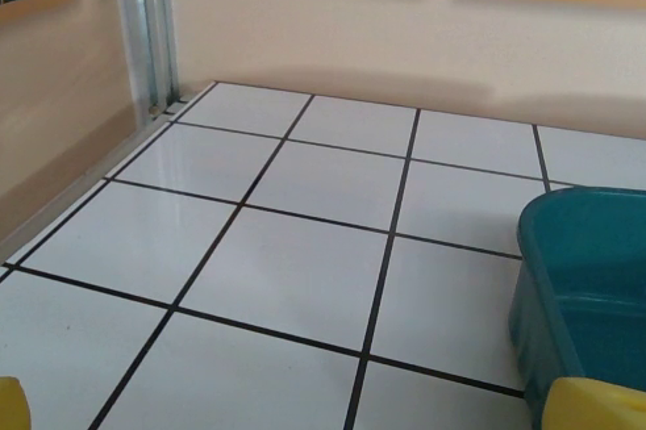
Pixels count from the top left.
The sideways correction needed to align the end effector with the dark teal plastic tray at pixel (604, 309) is 6.5 inches to the right.
The along-axis distance from the fingertips to the dark teal plastic tray works out to 5.7 inches.
